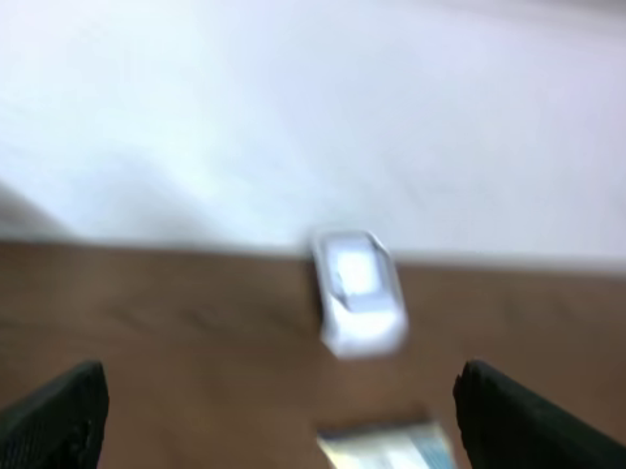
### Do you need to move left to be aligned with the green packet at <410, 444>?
no

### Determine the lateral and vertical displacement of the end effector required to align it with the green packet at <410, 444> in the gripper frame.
right: 14.2 centimetres, down: 32.9 centimetres

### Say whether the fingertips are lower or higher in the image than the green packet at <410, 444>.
higher

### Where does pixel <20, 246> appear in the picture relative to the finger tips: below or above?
above

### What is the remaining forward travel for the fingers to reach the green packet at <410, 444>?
23.6 centimetres

